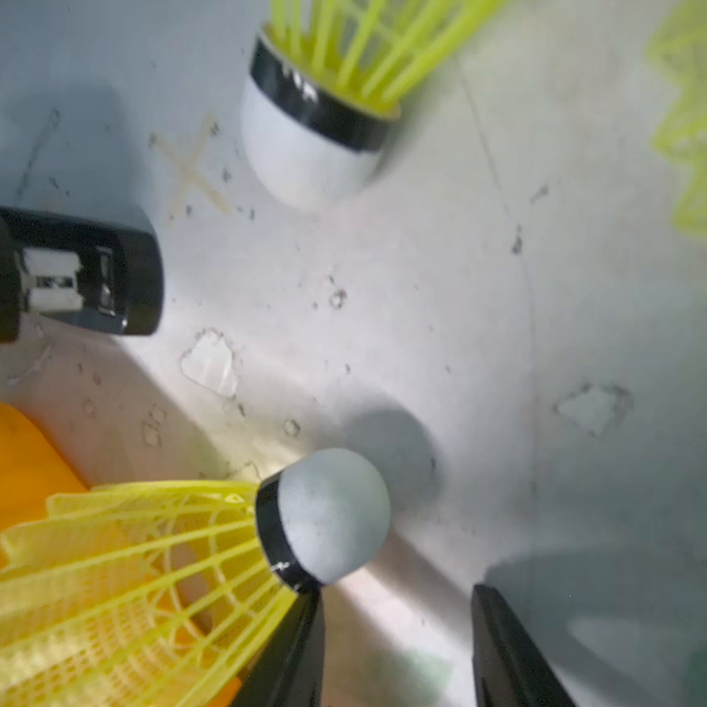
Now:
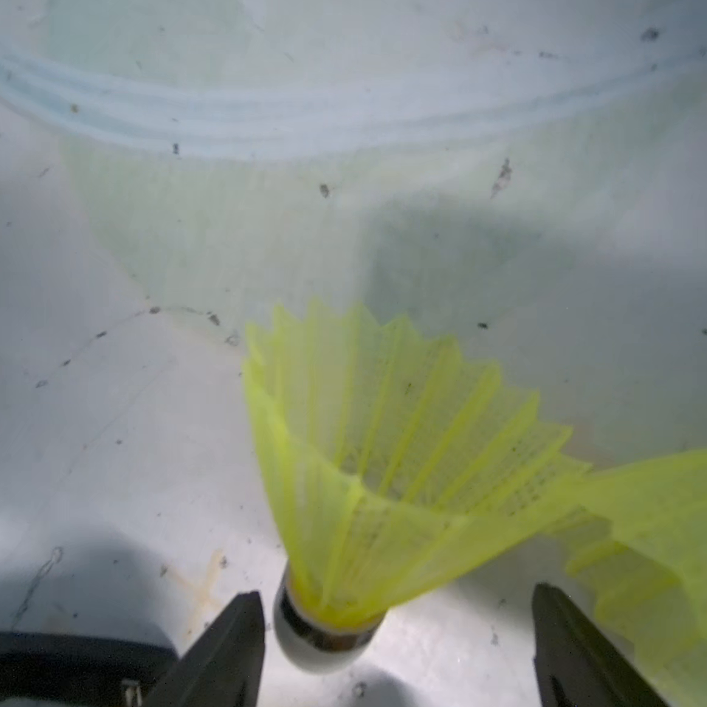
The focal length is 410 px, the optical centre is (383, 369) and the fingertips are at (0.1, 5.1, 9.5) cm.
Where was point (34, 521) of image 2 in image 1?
[34, 77]
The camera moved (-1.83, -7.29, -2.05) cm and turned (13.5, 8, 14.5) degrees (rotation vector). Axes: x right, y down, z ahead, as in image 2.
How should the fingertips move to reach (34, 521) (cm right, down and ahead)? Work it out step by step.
Match in image 1: (34, 77)
Lens distortion: small, but non-square pixels can throw off triangulation
Depth ≈ 14.4 cm
Right of the camera ≈ -12.3 cm
Down from the camera ≈ 5.0 cm
From the fingertips = (right, down, depth) − fingertips = (-12.3, 5.0, 14.4) − (0.1, 5.1, 9.5) = (-12.4, -0.1, 4.9) cm
Between the fingers? no
